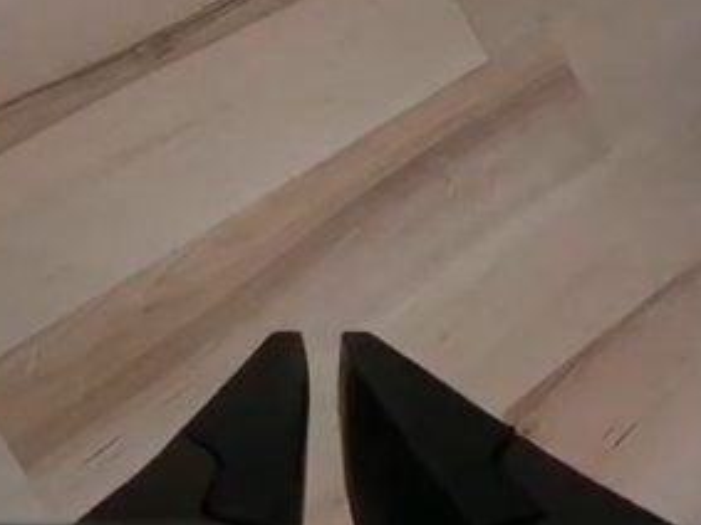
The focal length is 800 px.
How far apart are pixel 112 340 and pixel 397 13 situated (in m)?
0.13

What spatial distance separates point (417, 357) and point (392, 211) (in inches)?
1.73

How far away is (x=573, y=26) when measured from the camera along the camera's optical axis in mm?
265

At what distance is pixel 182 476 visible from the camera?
0.213 feet

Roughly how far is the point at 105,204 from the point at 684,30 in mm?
203

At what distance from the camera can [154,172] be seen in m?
0.21

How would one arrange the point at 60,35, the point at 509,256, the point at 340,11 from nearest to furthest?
the point at 60,35, the point at 340,11, the point at 509,256

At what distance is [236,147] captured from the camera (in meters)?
0.22

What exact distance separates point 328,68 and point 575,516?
186 millimetres

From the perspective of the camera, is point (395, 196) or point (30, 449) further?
point (395, 196)

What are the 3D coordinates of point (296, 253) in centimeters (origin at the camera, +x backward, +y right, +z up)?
(-22.8, -1.6, 0.3)

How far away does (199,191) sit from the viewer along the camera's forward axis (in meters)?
0.22

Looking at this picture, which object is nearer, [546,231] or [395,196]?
[395,196]

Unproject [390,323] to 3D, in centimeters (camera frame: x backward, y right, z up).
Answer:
(-24.0, 1.1, -1.8)

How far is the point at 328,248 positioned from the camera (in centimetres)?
23.2

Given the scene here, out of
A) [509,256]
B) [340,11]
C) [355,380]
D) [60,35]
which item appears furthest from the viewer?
[509,256]

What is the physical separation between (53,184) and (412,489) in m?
0.16

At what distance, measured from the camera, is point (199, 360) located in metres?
0.22

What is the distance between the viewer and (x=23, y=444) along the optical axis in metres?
0.20

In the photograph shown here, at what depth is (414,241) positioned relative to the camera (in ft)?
0.80

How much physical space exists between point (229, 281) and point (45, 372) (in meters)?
0.05

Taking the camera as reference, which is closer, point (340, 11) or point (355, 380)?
point (355, 380)

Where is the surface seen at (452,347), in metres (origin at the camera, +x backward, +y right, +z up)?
(-0.249, 0.030, -0.026)
